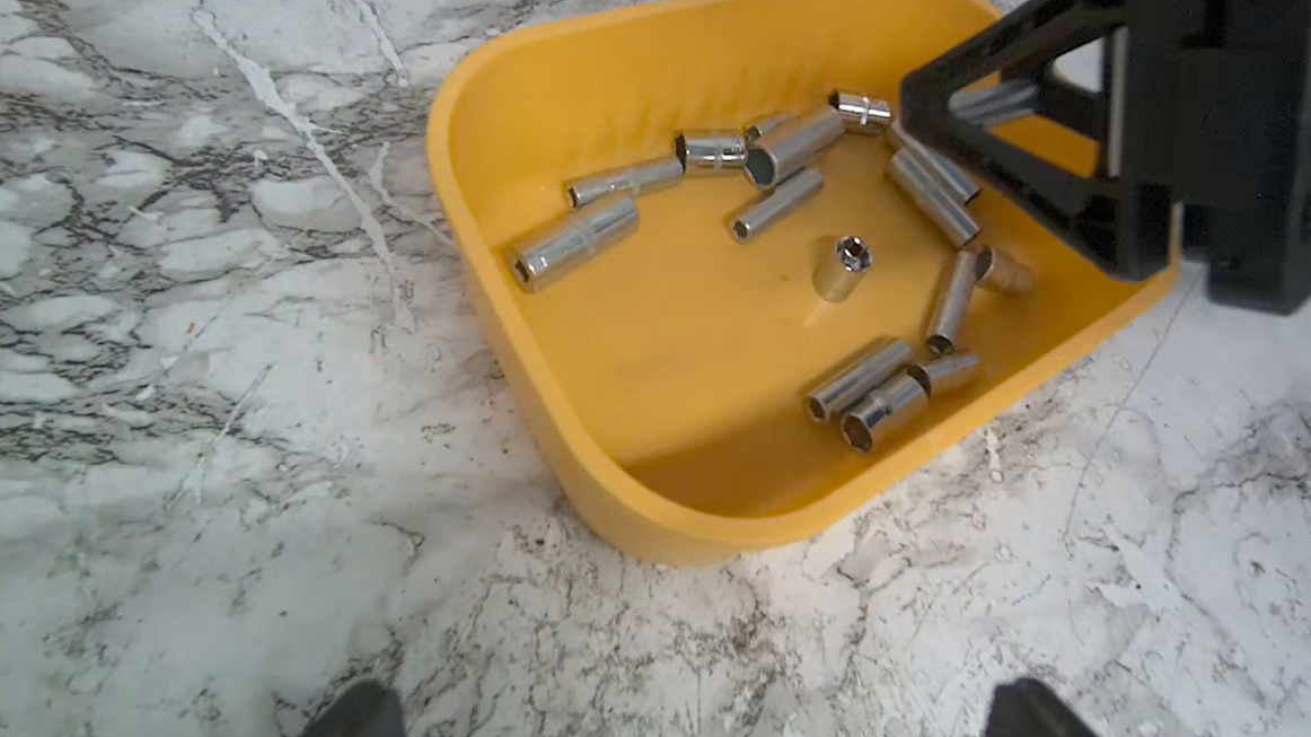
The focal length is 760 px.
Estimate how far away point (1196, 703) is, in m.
0.242
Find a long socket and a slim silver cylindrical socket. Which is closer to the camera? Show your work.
Long socket: at (933, 199), depth ≈ 31.1 cm
Slim silver cylindrical socket: at (880, 359), depth ≈ 26.7 cm
Comparison: 26.7 < 31.1
Answer: slim silver cylindrical socket
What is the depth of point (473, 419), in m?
0.226
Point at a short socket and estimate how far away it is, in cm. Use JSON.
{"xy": [806, 184], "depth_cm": 29.7}
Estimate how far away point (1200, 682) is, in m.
0.246
